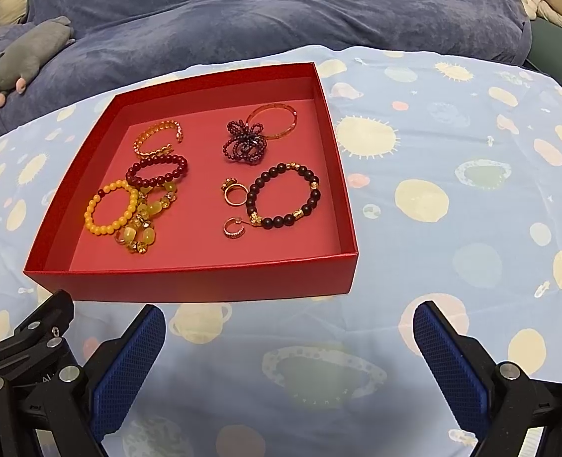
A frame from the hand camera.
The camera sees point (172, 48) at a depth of 0.72 meters.
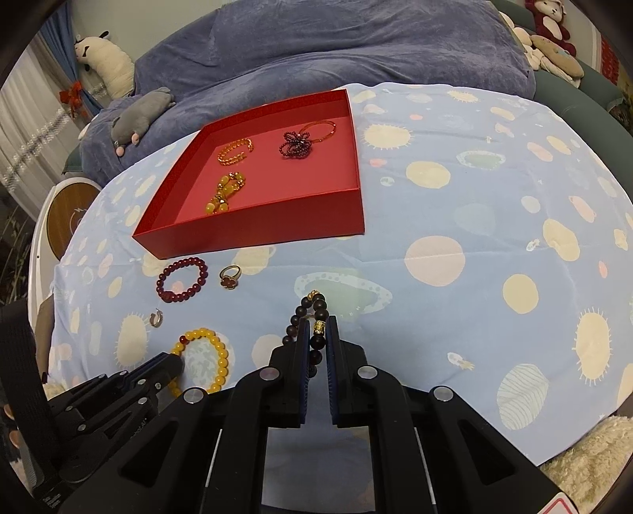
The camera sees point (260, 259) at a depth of 0.21 meters.
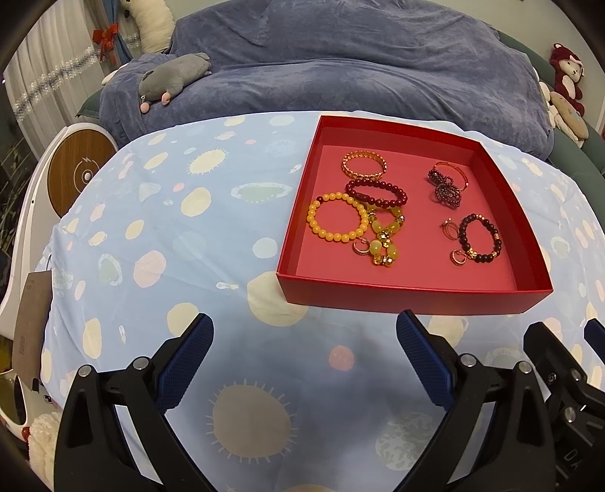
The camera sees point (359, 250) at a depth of 0.20 meters.
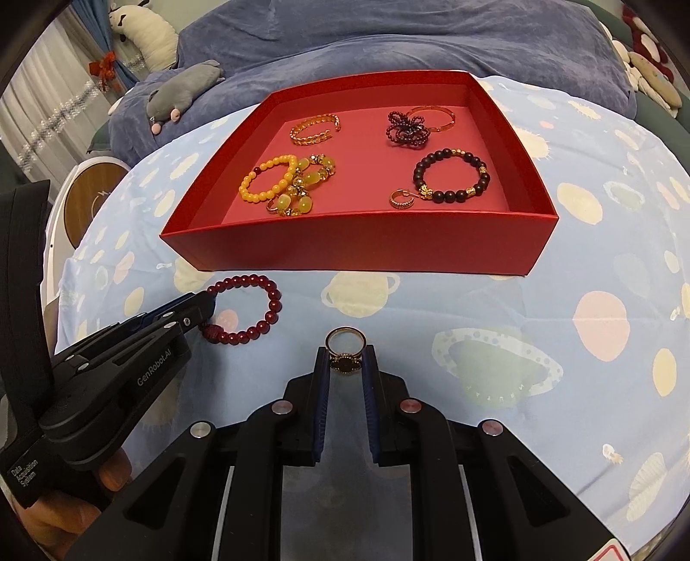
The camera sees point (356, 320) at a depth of 0.14 meters.
